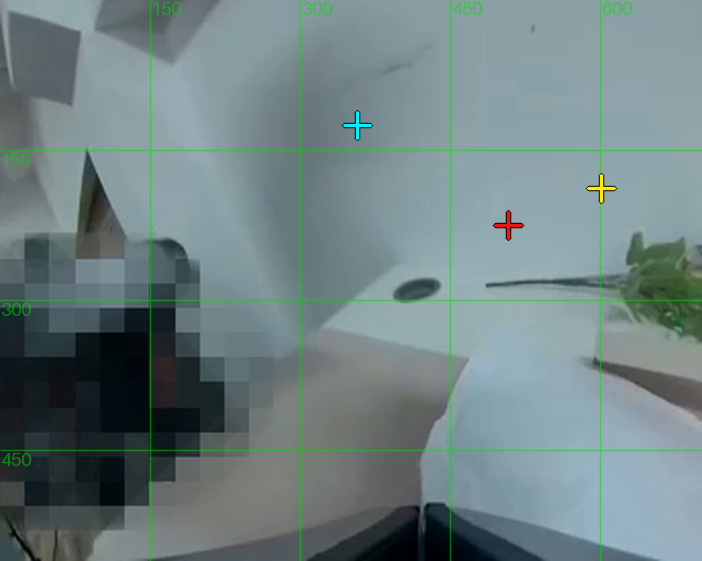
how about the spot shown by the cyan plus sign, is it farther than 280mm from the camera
Yes.
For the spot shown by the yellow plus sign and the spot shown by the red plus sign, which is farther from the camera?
I'd go with the spot shown by the red plus sign.
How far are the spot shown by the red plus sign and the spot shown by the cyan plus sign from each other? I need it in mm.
It comes to 271mm.
